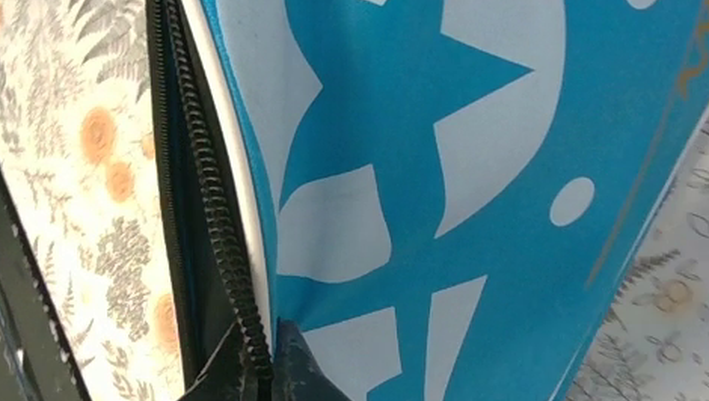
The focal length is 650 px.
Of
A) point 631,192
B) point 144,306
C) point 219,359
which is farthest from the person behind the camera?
point 144,306

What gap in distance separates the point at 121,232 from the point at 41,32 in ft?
0.583

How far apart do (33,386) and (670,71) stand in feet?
1.543

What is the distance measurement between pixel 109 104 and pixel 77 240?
10.2cm

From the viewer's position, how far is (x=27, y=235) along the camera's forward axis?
0.488 metres

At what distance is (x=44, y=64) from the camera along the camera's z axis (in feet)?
1.576

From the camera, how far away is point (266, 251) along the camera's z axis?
122 millimetres

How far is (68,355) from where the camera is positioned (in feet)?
1.516

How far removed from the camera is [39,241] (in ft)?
1.576

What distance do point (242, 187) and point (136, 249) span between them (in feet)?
1.088

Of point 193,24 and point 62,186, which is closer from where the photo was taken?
point 193,24

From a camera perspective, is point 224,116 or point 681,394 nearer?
point 224,116

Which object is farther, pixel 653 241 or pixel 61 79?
pixel 61 79

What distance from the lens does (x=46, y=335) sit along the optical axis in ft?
1.553

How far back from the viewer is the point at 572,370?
273 mm

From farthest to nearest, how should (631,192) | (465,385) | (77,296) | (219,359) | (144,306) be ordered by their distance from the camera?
1. (77,296)
2. (144,306)
3. (631,192)
4. (465,385)
5. (219,359)

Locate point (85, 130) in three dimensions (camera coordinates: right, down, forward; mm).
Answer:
(-194, -51, 454)

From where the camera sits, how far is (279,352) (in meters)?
0.116

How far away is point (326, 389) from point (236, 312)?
28 mm

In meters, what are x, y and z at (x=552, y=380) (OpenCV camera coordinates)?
(0.078, 0.072, 0.266)

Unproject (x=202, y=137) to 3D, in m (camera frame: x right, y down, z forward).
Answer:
(-0.029, -0.012, 0.122)

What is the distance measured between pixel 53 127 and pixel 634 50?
15.67 inches

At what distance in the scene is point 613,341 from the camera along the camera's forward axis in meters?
0.282
